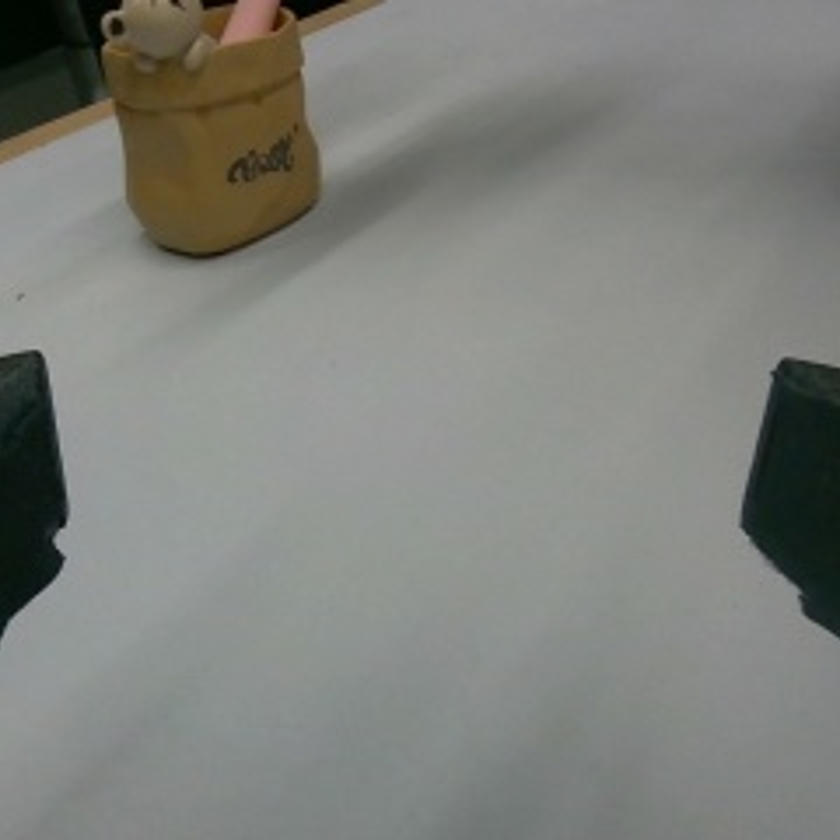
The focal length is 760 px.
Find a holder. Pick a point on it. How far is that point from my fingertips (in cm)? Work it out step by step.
Where the fingertips would meet: at (417, 433), depth: about 11.2 cm
Holder: at (211, 134), depth: about 28.6 cm
Forward = object depth - fingertip depth = 28.6 - 11.2 = 17.4 cm
Right of the fingertips: about -6.2 cm
Down from the fingertips: about -11.0 cm
Total distance = sqrt(forward^2 + right^2 + down^2) = sqrt(17.4^2 + (-6.2)^2 + (-11.0)^2) = 21.5 cm
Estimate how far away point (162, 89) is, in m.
0.28
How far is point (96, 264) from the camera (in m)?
0.33
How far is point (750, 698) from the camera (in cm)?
15.2
